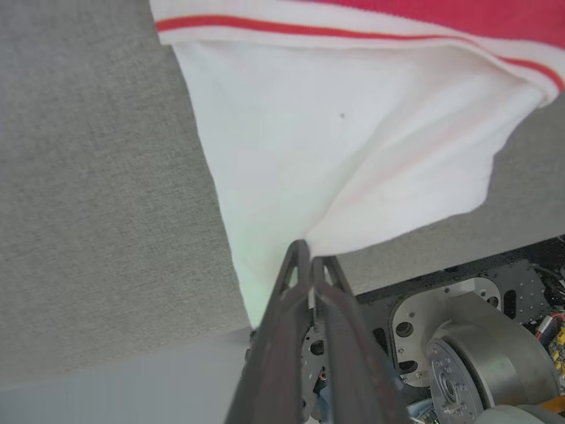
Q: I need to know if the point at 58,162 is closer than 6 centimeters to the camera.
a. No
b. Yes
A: a
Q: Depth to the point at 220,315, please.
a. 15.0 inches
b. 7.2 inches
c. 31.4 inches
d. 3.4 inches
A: b
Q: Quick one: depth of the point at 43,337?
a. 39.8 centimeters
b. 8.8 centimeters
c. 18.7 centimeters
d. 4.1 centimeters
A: c
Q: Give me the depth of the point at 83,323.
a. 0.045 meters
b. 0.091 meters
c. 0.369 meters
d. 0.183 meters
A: d
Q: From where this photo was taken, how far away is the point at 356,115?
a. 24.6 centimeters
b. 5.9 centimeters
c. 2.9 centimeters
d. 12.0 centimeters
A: d
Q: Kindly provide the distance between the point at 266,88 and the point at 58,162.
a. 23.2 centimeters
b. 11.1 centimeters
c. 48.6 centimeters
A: b
